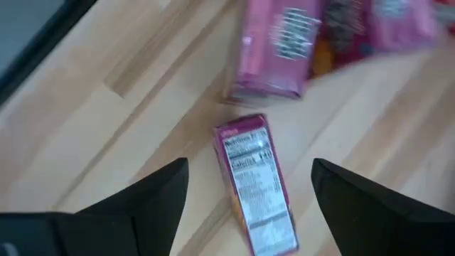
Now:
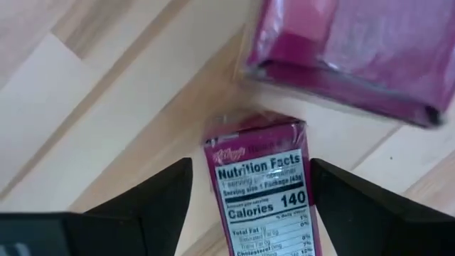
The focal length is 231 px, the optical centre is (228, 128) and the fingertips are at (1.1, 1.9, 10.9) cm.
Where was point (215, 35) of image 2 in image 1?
[208, 75]
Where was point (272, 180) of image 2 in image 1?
[253, 144]
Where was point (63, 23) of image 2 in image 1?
[111, 74]
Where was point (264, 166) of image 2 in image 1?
[248, 138]
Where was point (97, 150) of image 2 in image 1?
[134, 155]
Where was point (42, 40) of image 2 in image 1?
[97, 86]
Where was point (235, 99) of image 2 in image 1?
[223, 114]
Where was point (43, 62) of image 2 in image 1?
[97, 101]
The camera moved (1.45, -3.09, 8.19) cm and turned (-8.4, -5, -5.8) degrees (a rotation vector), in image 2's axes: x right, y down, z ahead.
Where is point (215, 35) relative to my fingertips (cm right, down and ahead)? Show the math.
Match in image 1: (208, 75)
Lens distortion: small
Without the rotation = (208, 75) rotated by (8.4, 5, 5.8) degrees = (235, 37)
Shift in x = 235 - 215 = 20 px
Pixels from centre = 235 - 228 = 7 px
Depth = (focal length * move right - pixels from centre * move ahead) / shift = (231 * 1.45 - 7 * 8.19) / 20 = (334.95 - 57.33) / 20 = 277.62 / 20 = 13.9 cm
Right of the camera = (x - centre x) * depth / focal length = (215 - 228) * 13.9 / 231 = -0.8 cm
Down from the camera = (y - centre y) * depth / focal length = (35 - 128) * 13.9 / 231 = -5.6 cm
Offset = (right, down, depth) - fingertips = (-0.8, -5.6, 13.9) - (1.1, 1.9, 10.9) = (-1.9, -7.5, 3.0) cm
Between the fingers? no
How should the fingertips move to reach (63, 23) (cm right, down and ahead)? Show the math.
Match in image 1: (111, 74)
Lens distortion: small
Without the rotation = (111, 74) rotated by (8.4, 5, 5.8) degrees = (138, 29)
Shift in x = 138 - 63 = 75 px
Pixels from centre = 138 - 228 = -90 px
Depth = (focal length * move right - pixels from centre * move ahead) / shift = (231 * 1.45 - (-90) * 8.19) / 75 = (334.95 - (-737.1)) / 75 = 1072.05 / 75 = 14.3 cm
Right of the camera ≈ -10.4 cm
Down from the camera ≈ -6.6 cm
Offset = (right, down, depth) - fingertips = (-10.4, -6.6, 14.3) - (1.1, 1.9, 10.9) = (-11.5, -8.5, 3.4) cm
Between the fingers? no
